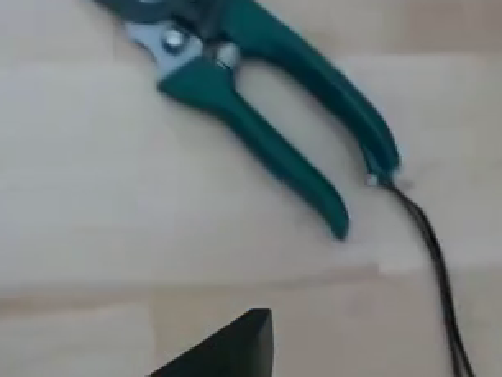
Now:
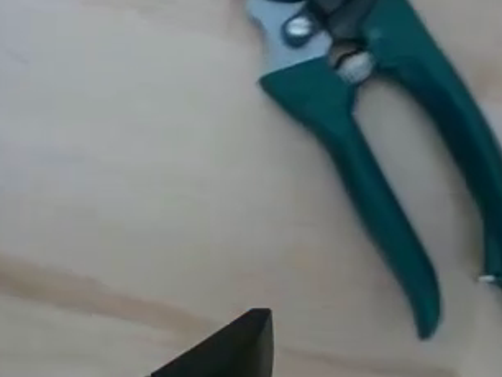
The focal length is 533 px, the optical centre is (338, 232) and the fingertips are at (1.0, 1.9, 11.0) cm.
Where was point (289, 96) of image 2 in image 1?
[184, 92]
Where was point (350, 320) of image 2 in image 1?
[281, 249]
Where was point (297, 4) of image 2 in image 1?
[166, 21]
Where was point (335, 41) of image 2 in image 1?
[205, 41]
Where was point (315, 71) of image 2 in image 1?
[198, 67]
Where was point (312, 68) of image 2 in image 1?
[195, 65]
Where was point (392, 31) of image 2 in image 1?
[245, 22]
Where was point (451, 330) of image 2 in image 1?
[361, 230]
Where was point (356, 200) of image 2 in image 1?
[258, 152]
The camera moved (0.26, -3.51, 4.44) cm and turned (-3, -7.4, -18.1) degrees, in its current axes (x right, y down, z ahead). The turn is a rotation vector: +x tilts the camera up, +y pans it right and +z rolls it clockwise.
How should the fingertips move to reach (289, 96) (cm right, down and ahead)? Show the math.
Match in image 1: (184, 92)
Lens distortion: small
Corrected for the turn = (184, 92) rotated by (3, 7.4, 18.1) degrees = (308, 35)
Shift in y = 35 - 96 = -61 px
Pixels from centre = 35 - 232 = -197 px
Depth = (focal length * move down - pixels from centre * move ahead) / shift = (533 * (-3.51) - (-197) * 4.44) / (-61) = (-1870.83 - (-874.68)) / (-61) = -996.15 / (-61) = 16.3 cm
Right of the camera = (x - centre x) * depth / focal length = (289 - 338) * 16.3 / 533 = -1.5 cm
Down from the camera = (y - centre y) * depth / focal length = (96 - 232) * 16.3 / 533 = -4.2 cm
Offset = (right, down, depth) - fingertips = (-1.5, -4.2, 16.3) - (1.0, 1.9, 11.0) = (-2.5, -6.1, 5.3) cm
Between the fingers? no
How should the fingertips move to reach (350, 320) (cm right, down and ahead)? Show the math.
Match in image 1: (281, 249)
Lens distortion: small
Corrected for the turn = (281, 249) rotated by (3, 7.4, 18.1) degrees = (351, 214)
Shift in y = 214 - 320 = -106 px
Pixels from centre = 214 - 232 = -18 px
Depth = (focal length * move down - pixels from centre * move ahead) / shift = (533 * (-3.51) - (-18) * 4.44) / (-106) = (-1870.83 - (-79.92)) / (-106) = -1790.91 / (-106) = 16.9 cm
Right of the camera = (x - centre x) * depth / focal length = (350 - 338) * 16.9 / 533 = 0.4 cm
Down from the camera = (y - centre y) * depth / focal length = (320 - 232) * 16.9 / 533 = 2.8 cm
Offset = (right, down, depth) - fingertips = (0.4, 2.8, 16.9) - (1.0, 1.9, 11.0) = (-0.6, 0.9, 5.9) cm
Between the fingers? no
